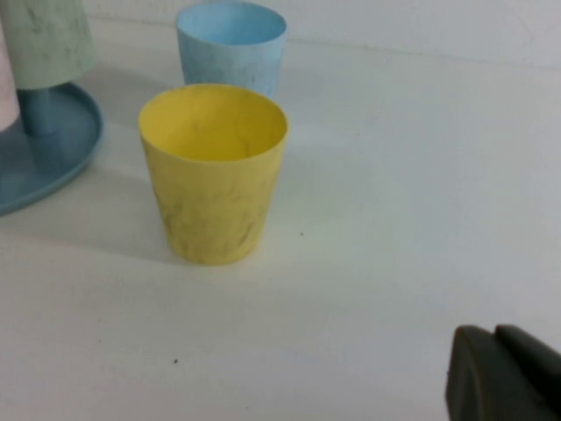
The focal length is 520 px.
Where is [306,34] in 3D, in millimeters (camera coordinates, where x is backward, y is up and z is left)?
(-557, 200, -32)

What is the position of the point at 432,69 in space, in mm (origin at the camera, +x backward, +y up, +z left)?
(-534, 156, -158)

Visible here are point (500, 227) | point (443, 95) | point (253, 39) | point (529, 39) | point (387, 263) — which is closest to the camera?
point (387, 263)

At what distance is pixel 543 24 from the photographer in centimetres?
52.8

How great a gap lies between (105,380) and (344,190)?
20.5 cm

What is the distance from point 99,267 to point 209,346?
84 mm

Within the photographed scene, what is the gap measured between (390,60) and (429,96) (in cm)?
7.5

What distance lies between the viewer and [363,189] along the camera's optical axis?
0.38m

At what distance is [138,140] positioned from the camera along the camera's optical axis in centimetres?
40.2

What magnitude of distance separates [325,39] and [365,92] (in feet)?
0.35

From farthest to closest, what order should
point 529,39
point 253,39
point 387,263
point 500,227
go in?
1. point 529,39
2. point 253,39
3. point 500,227
4. point 387,263

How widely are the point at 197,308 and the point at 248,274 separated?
38 millimetres

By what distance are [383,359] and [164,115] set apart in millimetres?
176

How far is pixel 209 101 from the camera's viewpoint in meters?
0.30

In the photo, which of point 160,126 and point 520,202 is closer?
point 160,126

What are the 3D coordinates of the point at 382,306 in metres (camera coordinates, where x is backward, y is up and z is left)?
(-0.299, -0.047, -0.060)

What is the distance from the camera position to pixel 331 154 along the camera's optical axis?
409mm

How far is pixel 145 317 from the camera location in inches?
11.07

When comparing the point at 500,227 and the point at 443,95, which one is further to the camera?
the point at 443,95

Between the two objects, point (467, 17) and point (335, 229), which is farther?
point (467, 17)

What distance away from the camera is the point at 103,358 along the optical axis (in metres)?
0.26

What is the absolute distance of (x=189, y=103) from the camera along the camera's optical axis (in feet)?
0.99

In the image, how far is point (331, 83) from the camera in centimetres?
49.7
